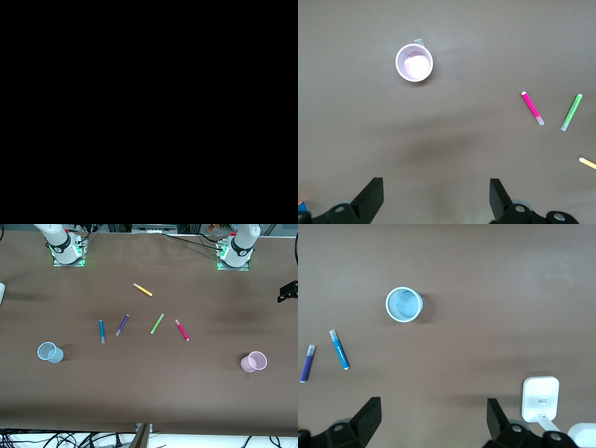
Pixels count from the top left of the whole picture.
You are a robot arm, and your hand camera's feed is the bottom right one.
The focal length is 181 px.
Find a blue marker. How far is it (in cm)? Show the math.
Location: (339, 349)
Opposite edges: (332, 330), (347, 369)
Size in pixels = sqrt((347 - 332)^2 + (369 - 330)^2) = 42 px
Real size: about 13.2 cm
Depth = focal length * real size / size in pixels = 181 * 13.2 / 42 = 56.9 cm
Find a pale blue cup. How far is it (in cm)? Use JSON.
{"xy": [404, 305], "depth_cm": 54.9}
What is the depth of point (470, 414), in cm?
63.7
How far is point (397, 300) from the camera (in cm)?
51.9
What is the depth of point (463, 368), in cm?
60.4
